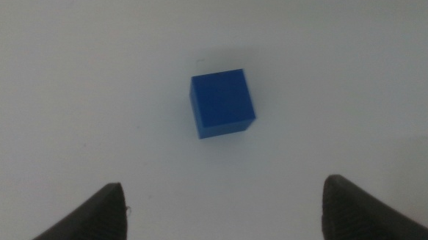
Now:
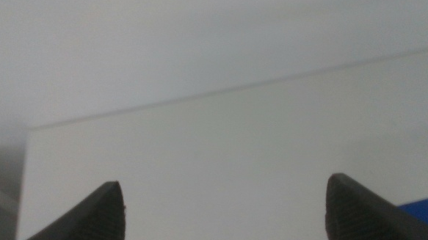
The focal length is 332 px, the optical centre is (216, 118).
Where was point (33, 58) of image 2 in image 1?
out of view
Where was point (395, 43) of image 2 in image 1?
out of view
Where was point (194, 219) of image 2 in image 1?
[188, 163]
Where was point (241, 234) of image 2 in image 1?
[250, 195]
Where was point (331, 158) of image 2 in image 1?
[386, 113]
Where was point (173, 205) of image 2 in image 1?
[159, 137]
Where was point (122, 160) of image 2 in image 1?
[86, 51]
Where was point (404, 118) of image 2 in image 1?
out of view
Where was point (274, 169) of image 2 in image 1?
[310, 112]
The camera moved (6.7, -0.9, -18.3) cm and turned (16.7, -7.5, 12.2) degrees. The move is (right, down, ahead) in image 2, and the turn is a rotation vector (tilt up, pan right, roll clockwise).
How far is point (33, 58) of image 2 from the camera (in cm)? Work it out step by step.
Same point in image 1: out of view, so can't triangulate
Estimated depth: about 47.2 cm
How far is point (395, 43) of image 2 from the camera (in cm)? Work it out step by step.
Same point in image 1: out of view, so can't triangulate
Estimated depth: about 61.4 cm
